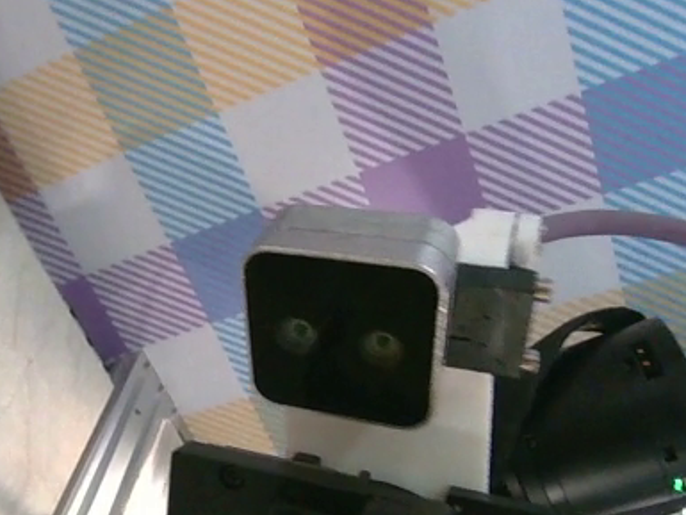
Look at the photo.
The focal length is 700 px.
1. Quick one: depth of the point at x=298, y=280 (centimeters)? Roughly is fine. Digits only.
14
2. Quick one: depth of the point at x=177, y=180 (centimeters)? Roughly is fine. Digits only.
59
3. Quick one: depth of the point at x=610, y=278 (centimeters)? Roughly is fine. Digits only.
63
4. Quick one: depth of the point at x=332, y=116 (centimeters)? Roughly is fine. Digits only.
57
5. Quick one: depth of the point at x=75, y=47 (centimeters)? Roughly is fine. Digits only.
54
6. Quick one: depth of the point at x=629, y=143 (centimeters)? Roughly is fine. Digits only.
58
